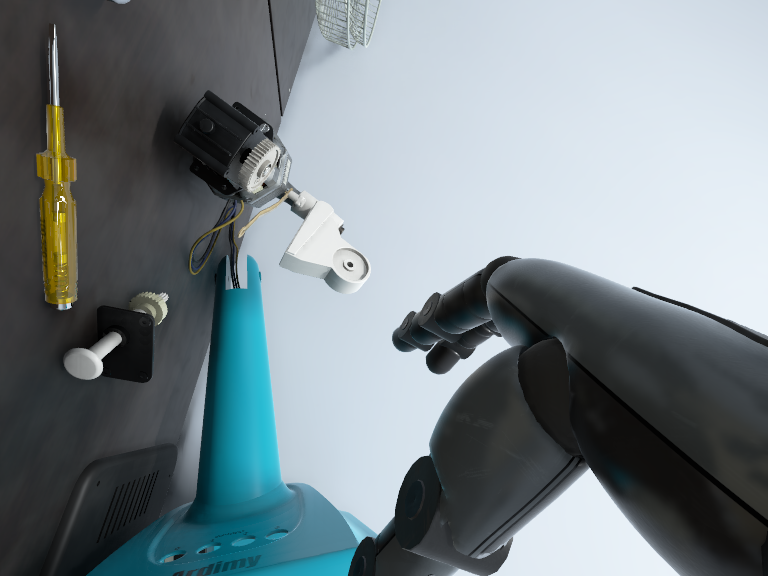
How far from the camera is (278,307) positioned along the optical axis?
0.54m

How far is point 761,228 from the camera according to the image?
0.74 meters

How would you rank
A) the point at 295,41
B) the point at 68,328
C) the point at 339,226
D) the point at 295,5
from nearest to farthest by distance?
1. the point at 68,328
2. the point at 339,226
3. the point at 295,5
4. the point at 295,41

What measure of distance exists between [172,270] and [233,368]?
0.365 ft

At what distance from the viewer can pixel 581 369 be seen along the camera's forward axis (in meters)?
0.07

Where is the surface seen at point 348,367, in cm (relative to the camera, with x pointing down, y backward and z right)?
(10.9, -53.4, -4.9)

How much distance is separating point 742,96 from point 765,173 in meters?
0.19

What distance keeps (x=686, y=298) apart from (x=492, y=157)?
40.7 cm

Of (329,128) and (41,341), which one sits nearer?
(41,341)

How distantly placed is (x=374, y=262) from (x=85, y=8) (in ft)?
1.41

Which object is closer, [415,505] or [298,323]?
[415,505]

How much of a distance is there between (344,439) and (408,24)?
74.0 centimetres

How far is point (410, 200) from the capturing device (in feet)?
2.06

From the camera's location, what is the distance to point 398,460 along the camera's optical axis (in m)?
0.51

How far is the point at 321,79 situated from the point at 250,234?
31.0 centimetres

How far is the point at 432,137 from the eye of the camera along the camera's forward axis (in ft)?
2.20

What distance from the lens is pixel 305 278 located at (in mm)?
561

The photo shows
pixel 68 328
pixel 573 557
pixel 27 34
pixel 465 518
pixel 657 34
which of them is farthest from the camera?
pixel 657 34

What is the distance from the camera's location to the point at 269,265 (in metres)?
0.56

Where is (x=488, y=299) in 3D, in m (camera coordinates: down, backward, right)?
(0.004, -0.120, 0.032)

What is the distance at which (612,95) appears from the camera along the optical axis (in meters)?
0.78

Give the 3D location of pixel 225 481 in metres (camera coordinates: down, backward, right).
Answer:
(0.167, -0.337, -0.137)

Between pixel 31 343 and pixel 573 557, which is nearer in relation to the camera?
pixel 31 343
